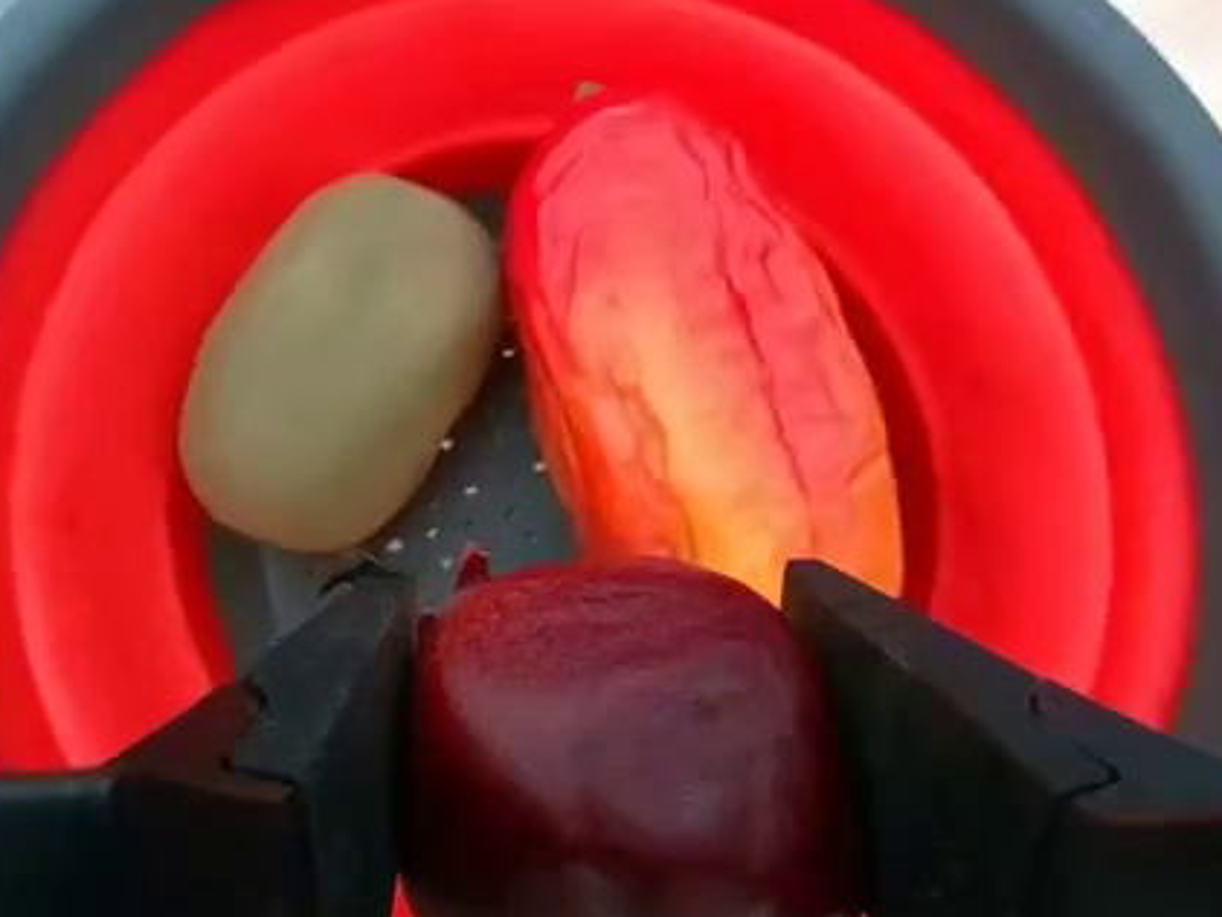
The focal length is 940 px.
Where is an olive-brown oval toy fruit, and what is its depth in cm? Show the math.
Position in the image: (349, 338)
Edge pixels: (238, 529), (442, 198)
Apparent span = sqrt((442 - 238)^2 + (529 - 198)^2) = 389 px
Physical span: about 6.7 cm
Distance = focal length * physical span / apparent span = 940 * 6.7 / 389 = 16.2 cm
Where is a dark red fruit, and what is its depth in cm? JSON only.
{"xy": [625, 813], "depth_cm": 7.4}
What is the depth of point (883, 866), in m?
0.08
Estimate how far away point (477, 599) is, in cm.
9.4
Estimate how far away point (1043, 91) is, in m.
0.14
